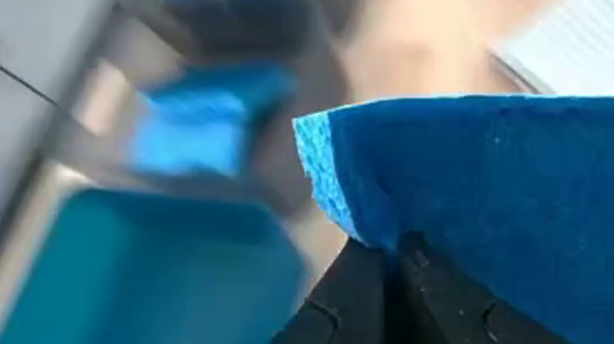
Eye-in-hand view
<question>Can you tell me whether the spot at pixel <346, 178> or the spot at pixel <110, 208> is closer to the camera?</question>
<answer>the spot at pixel <346, 178></answer>
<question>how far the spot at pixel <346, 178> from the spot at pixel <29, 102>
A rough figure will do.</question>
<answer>2303 mm</answer>
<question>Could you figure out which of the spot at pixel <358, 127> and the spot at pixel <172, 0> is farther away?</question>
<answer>the spot at pixel <172, 0></answer>
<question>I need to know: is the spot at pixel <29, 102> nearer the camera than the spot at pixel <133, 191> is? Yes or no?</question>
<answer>no</answer>
